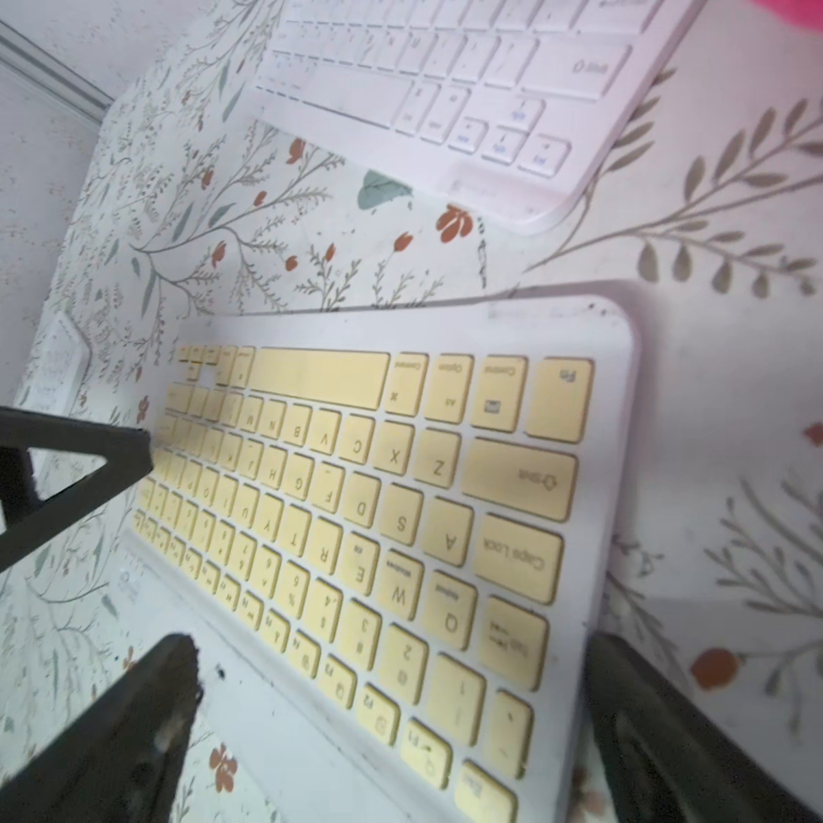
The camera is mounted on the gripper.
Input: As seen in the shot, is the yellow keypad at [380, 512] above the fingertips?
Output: yes
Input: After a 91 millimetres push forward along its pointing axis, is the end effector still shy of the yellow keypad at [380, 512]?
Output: no
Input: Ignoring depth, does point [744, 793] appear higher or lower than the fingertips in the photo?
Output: lower
